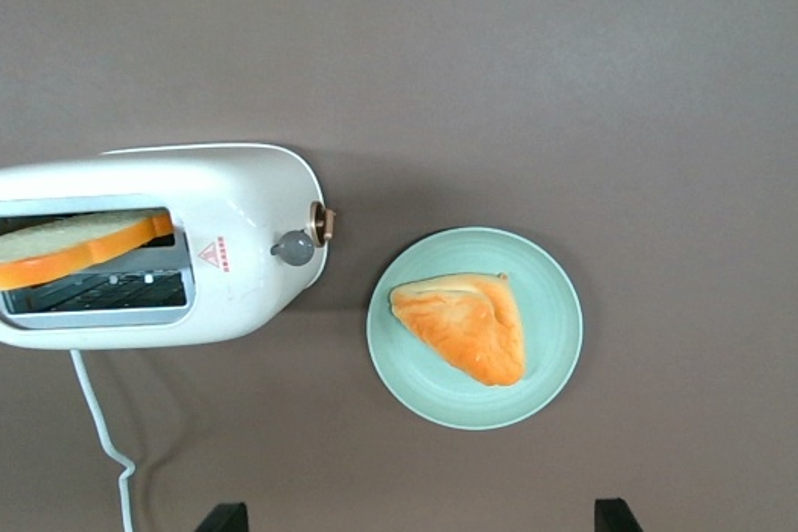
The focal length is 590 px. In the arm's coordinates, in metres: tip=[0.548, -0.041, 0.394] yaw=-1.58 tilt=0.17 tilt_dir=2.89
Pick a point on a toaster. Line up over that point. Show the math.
Toaster: at (199, 316)
Going straight down, the gripper lands at: (471, 232)
Gap right in the image: about -0.181 m
Gap up in the image: about -0.028 m
Image right, in the arm's axes = (cos(yaw), sin(yaw)) = (cos(-1.58), sin(-1.58)) = (-0.009, -1.000)
Image up, in the arm's axes = (-sin(yaw), cos(yaw)) = (1.000, -0.009)
Move = gap right * image right + gap up * image up = -0.181 * (-0.009, -1.000) + (-0.028) * (1.000, -0.009) = (-0.026, 0.181) m
Goal = tip + move = (0.548, -0.041) + (-0.026, 0.181) = (0.522, 0.140) m
Distance to move = sqrt((-0.026)^2 + 0.181^2) = 0.183 m
Lined up to begin with (within 0.02 m)? 0.183 >= 0.02, so no
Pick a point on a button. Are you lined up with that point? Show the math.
Button: at (294, 247)
Going straight down, the gripper lands at: (471, 232)
Gap right in the image: about -0.115 m
Gap up in the image: about 0.017 m, ignoring height (the point only appears below the landing spot because of the viewpoint)
Image right, in the arm's axes = (cos(yaw), sin(yaw)) = (cos(-1.58), sin(-1.58)) = (-0.009, -1.000)
Image up, in the arm's axes = (-sin(yaw), cos(yaw)) = (1.000, -0.009)
Move = gap right * image right + gap up * image up = -0.115 * (-0.009, -1.000) + 0.017 * (1.000, -0.009) = (0.018, 0.115) m
Goal = tip + move = (0.548, -0.041) + (0.018, 0.115) = (0.566, 0.074) m
Distance to move = sqrt(0.018^2 + 0.115^2) = 0.116 m
Lined up (within 0.02 m)? 0.116 >= 0.02, so no
